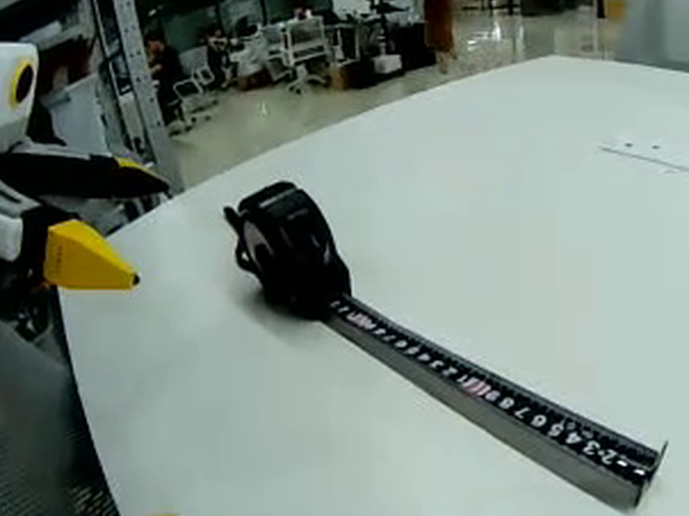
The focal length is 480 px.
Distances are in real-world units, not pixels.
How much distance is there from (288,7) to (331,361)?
6551mm

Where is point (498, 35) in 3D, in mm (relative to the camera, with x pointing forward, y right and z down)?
(4992, 1647, -2627)

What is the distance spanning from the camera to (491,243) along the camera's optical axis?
37.2 cm

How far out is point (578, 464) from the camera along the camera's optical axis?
0.595 feet

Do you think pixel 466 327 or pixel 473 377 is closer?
pixel 473 377

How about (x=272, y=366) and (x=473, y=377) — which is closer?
(x=473, y=377)

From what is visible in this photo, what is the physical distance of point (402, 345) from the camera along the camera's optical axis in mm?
282

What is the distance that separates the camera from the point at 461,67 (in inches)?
166.47

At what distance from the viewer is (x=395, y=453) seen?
228 millimetres

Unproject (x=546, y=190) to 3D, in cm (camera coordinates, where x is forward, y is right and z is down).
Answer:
(43.2, 19.1, -6.7)

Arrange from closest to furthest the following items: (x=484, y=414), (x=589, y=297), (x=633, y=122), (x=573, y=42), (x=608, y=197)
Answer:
(x=484, y=414)
(x=589, y=297)
(x=608, y=197)
(x=633, y=122)
(x=573, y=42)

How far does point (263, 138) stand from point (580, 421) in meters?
3.673

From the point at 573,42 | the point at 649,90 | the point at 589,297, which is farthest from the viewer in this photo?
the point at 573,42

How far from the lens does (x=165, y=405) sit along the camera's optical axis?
303 mm

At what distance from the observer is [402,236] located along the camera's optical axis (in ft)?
1.363

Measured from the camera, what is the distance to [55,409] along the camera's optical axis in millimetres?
319

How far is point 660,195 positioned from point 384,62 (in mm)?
4610

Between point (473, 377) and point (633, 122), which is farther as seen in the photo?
point (633, 122)

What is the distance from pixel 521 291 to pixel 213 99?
5.847 meters

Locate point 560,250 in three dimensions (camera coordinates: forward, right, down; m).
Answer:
(0.343, 0.163, -0.008)

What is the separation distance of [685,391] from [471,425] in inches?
4.73

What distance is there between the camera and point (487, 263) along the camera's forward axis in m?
0.350

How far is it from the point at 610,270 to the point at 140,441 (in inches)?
13.52
